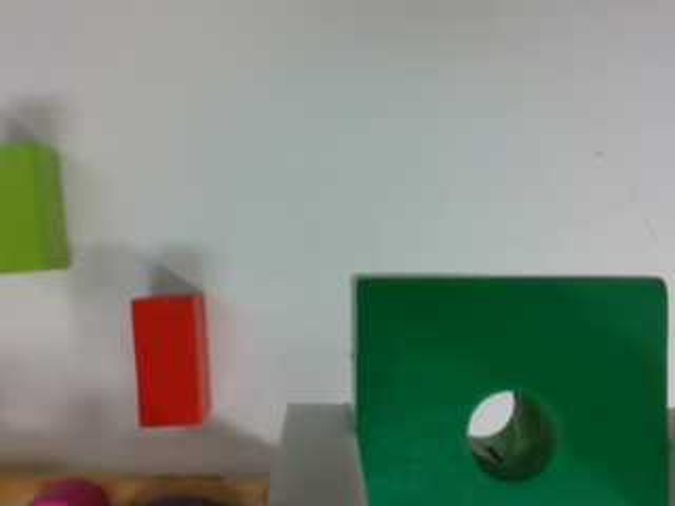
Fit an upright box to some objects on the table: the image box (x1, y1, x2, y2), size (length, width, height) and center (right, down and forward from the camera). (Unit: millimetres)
red rectangular block: [131, 293, 211, 428], [60, 31, 28], [-77, 50, 313] mm

